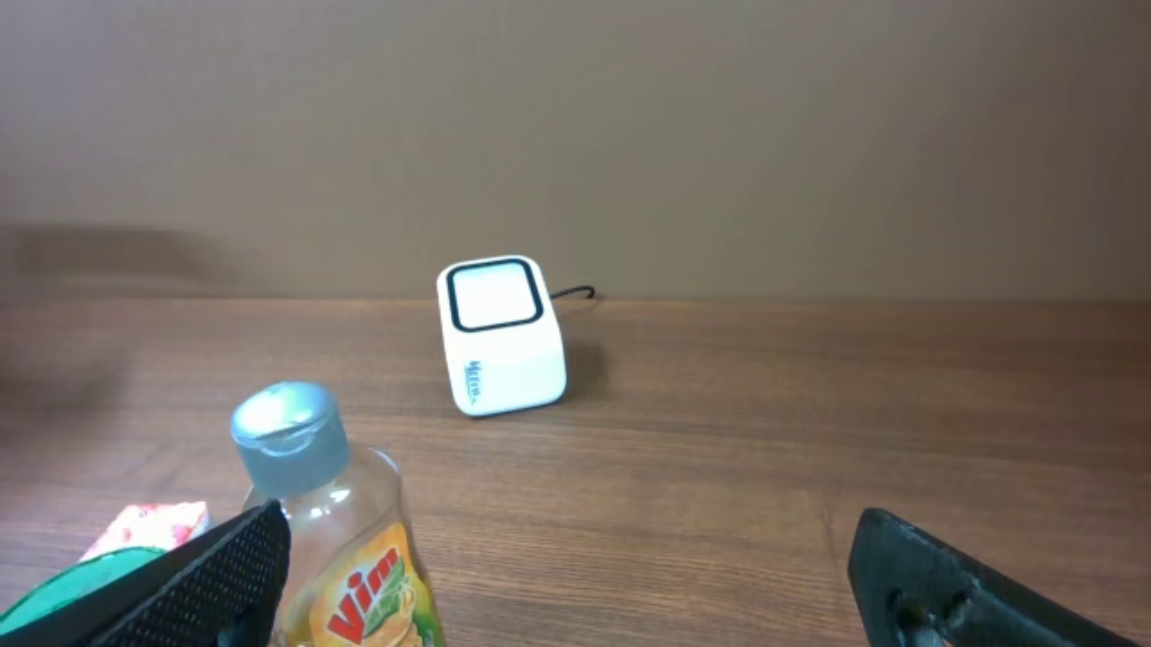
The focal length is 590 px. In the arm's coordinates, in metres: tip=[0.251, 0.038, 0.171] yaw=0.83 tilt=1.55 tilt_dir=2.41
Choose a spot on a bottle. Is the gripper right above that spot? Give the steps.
Bottle: at (356, 601)
Spot straight below the gripper: below the picture
Gap right in the picture: about -0.076 m
Gap up in the picture: about 0.061 m
Picture right, in the arm's axes = (cos(yaw), sin(yaw)) = (cos(0.83), sin(0.83)) = (0.675, 0.738)
Picture up, in the arm's axes = (-sin(yaw), cos(yaw)) = (-0.738, 0.675)
Move = gap right * picture right + gap up * picture up = -0.076 * (0.675, 0.738) + 0.061 * (-0.738, 0.675) = (-0.096, -0.015) m
Goal = tip + move = (0.251, 0.038) + (-0.096, -0.015) = (0.155, 0.023) m
Distance to move = sqrt((-0.096)^2 + (-0.015)^2) = 0.097 m
Lined up (within 0.02 m)? 0.097 >= 0.02, so no
